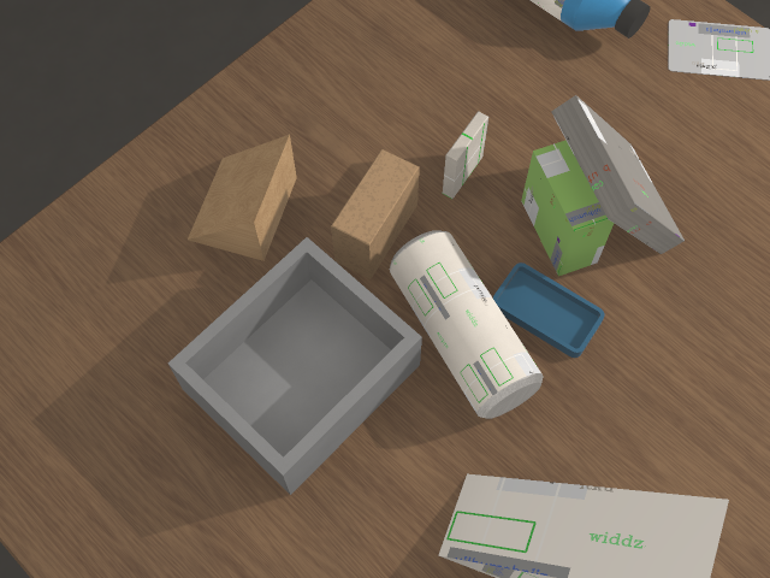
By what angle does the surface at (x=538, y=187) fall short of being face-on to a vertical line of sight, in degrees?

around 90 deg

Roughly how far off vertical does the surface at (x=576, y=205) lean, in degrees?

around 90 deg

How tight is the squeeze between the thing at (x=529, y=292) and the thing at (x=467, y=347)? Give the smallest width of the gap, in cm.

around 1 cm

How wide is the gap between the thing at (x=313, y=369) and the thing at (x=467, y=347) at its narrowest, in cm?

around 1 cm

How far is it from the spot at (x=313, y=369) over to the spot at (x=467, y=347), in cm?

around 12 cm

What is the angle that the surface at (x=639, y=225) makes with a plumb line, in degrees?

around 0 deg

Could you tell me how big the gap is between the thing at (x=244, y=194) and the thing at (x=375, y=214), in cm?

around 5 cm

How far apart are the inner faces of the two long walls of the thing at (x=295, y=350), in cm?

around 10 cm

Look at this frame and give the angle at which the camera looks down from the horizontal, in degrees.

around 66 deg

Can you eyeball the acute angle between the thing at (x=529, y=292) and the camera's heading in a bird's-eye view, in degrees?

around 55 deg

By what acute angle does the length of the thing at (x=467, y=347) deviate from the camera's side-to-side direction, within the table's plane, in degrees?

around 61 deg

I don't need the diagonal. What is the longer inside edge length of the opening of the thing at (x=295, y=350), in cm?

around 12 cm

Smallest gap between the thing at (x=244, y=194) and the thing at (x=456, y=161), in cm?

around 12 cm

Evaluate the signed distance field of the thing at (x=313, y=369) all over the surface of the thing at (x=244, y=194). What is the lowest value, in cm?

around 3 cm

